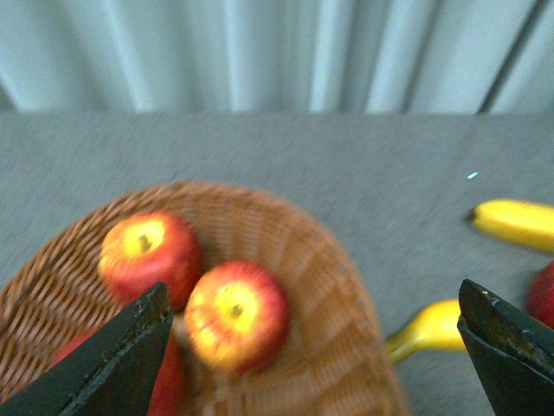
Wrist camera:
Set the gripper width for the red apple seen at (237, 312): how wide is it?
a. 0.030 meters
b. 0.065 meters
b
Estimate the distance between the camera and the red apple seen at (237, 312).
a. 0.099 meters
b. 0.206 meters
b
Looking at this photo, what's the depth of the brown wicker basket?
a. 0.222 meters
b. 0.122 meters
a
